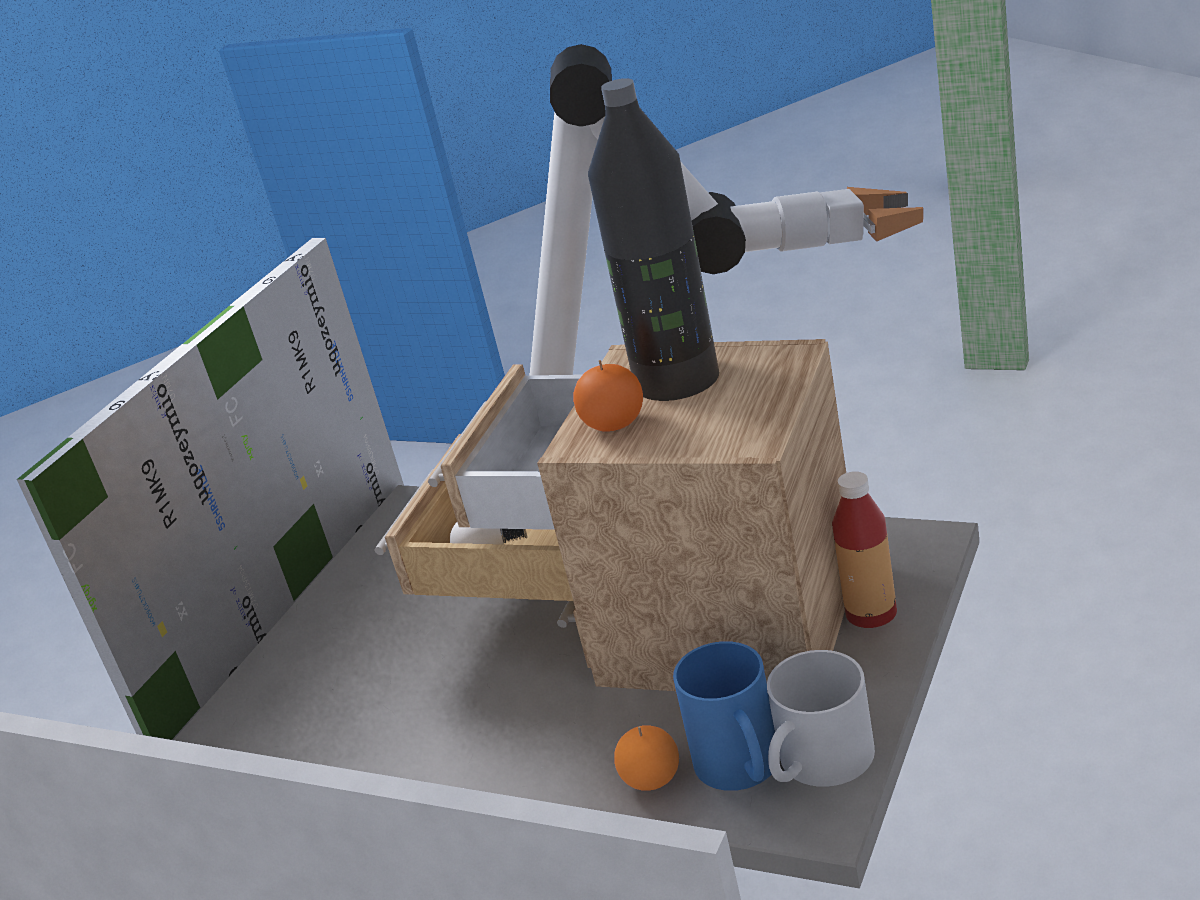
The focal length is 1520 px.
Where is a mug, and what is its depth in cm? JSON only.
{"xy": [728, 722], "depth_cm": 138.2}
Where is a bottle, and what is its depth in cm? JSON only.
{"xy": [651, 251], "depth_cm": 142.6}
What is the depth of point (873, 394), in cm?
339.3
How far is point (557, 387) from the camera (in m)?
1.661
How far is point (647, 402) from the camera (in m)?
1.515
